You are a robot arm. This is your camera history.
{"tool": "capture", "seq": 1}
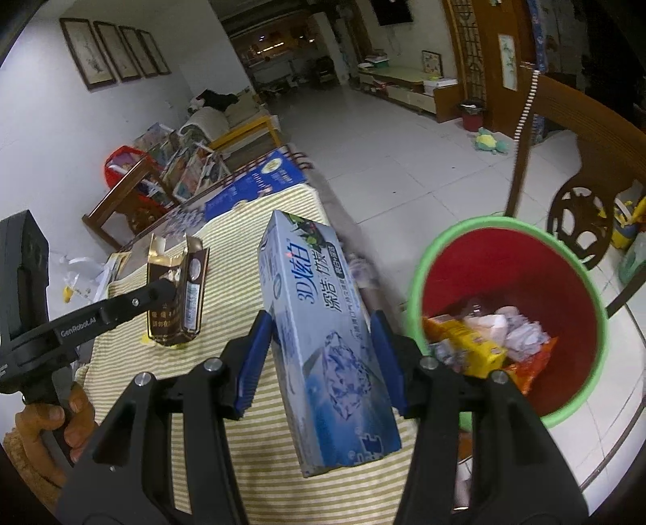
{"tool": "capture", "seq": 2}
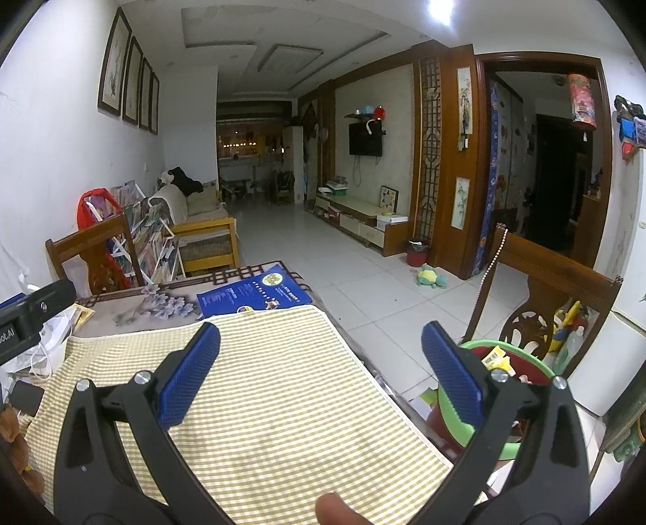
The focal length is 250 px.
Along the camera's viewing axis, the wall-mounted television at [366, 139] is 303.7 cm out.
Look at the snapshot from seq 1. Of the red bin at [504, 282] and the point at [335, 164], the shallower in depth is the red bin at [504, 282].
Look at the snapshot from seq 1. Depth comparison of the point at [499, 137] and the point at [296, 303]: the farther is the point at [499, 137].
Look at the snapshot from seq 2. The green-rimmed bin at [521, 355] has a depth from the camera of 32.6 cm.
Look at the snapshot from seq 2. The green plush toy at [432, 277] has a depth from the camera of 205.5 cm.
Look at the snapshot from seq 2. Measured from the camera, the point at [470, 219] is 196.1 cm away.
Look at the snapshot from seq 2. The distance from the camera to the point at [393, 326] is 159.5 cm.
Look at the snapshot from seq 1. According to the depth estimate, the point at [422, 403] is 6.2 cm from the camera.
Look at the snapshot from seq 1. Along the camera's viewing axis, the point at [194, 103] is 245.0 cm out.
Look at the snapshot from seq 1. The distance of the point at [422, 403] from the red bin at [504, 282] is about 32.5 cm.
